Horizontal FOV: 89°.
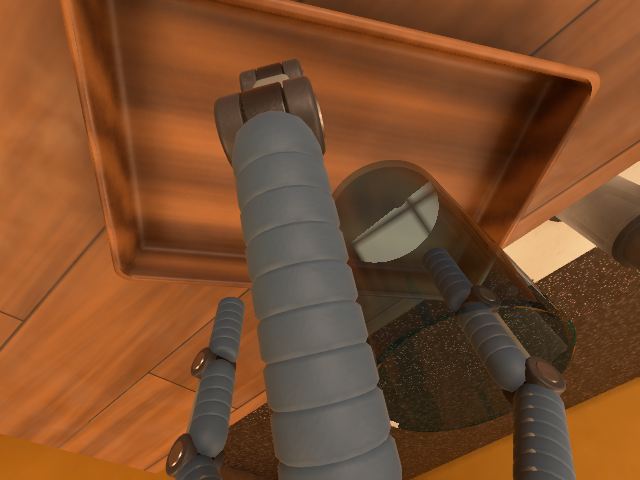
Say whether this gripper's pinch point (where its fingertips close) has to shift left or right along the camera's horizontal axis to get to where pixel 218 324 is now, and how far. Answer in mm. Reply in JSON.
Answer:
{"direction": "left", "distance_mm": 54}

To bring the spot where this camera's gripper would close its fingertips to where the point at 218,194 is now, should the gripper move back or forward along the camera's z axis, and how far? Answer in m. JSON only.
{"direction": "forward", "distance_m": 0.060}

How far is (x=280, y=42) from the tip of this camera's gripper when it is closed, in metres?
0.112

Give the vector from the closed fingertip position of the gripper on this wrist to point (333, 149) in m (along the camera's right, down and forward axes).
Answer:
(0.010, -0.059, 0.051)

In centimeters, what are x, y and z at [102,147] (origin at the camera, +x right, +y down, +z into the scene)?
(-12.0, -5.1, 18.1)

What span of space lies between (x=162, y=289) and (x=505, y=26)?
319 mm

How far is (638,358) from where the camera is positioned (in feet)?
6.841

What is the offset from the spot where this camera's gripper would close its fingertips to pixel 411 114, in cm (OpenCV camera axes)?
(6.2, -8.0, 4.3)

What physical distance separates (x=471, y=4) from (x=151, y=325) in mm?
352

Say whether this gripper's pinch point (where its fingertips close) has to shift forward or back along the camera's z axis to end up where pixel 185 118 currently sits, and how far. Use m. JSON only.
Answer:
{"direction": "forward", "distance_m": 0.029}

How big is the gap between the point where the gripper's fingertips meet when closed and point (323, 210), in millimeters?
127

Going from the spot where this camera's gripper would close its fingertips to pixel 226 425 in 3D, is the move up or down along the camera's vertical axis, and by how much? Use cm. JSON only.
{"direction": "down", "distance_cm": 8.3}

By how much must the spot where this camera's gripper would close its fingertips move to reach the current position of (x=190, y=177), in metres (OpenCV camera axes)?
(-0.089, -0.039, 0.051)

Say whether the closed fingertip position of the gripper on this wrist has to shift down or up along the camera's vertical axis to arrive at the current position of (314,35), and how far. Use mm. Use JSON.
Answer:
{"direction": "up", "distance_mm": 113}

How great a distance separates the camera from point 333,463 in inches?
1.47

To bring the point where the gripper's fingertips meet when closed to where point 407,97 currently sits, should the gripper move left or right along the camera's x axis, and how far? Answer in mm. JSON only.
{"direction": "right", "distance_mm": 57}

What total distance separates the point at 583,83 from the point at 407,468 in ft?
10.569

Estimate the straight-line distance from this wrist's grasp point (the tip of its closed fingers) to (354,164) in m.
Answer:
0.081

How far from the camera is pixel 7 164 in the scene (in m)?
0.215

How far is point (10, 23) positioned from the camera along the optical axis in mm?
175
